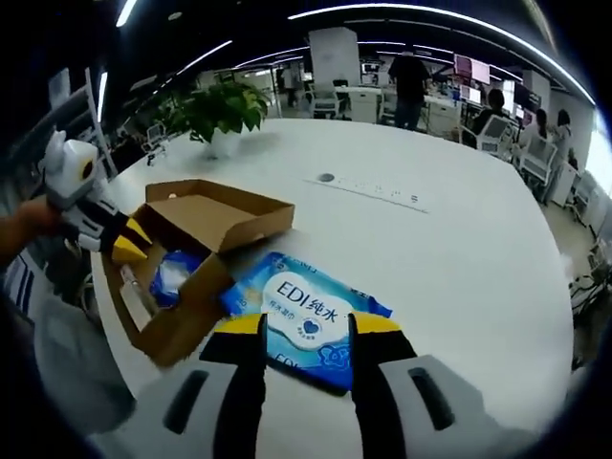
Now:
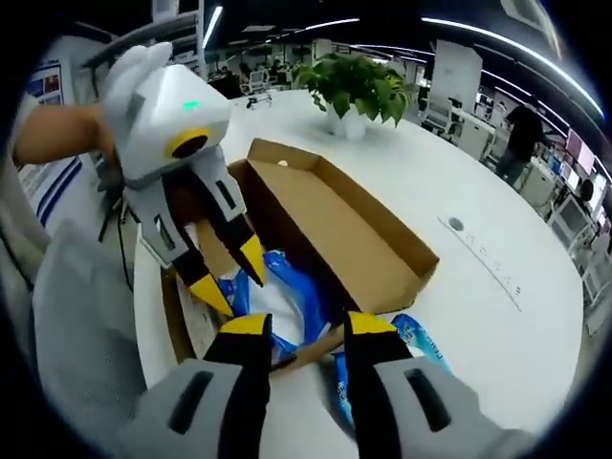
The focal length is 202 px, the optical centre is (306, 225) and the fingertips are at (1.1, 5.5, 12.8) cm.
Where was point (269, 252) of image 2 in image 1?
[171, 253]
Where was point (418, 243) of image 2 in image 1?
[270, 201]
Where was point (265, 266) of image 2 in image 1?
[167, 260]
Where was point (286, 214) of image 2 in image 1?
[173, 225]
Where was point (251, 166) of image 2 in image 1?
[149, 206]
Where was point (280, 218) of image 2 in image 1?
[174, 230]
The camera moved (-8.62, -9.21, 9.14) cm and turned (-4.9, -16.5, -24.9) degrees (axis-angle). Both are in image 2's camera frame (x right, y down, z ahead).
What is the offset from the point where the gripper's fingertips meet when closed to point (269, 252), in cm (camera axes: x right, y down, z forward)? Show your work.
In image 1: (171, 253)
Lens distortion: too large to triangulate
Estimated depth ≈ 22.8 cm
Right of the camera = (x − centre x) × depth ÷ focal length = (269 − 306) × 22.8 ÷ 202 = -4.2 cm
Down from the camera = (y − centre y) × depth ÷ focal length = (252 − 225) × 22.8 ÷ 202 = 3.0 cm
From the fingertips = (right, down, depth) − fingertips = (-4.2, 3.0, 22.8) − (1.1, 5.5, 12.8) = (-5.3, -2.5, 10.0) cm
Between the fingers? no
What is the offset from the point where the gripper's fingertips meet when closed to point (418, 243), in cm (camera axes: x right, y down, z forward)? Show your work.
In image 1: (270, 201)
Lens distortion: too large to triangulate
Estimated depth ≈ 25.2 cm
Right of the camera ≈ 15.7 cm
Down from the camera ≈ 2.5 cm
From the fingertips = (right, down, depth) − fingertips = (15.7, 2.5, 25.2) − (1.1, 5.5, 12.8) = (14.6, -3.0, 12.4) cm
Between the fingers? no
